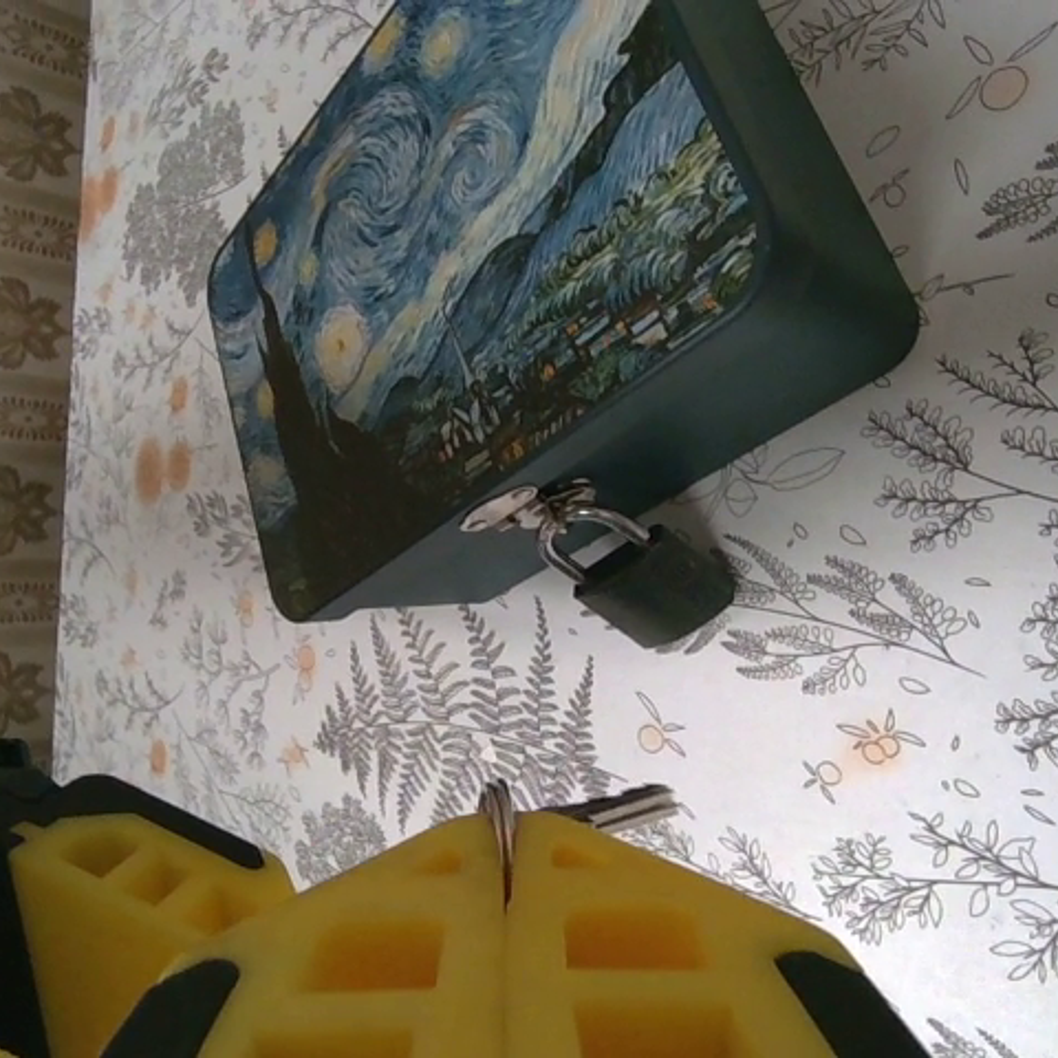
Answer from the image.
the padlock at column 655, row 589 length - 5.1 cm.
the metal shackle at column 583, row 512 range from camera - 21.0 cm.
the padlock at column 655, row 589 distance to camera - 21.8 cm.
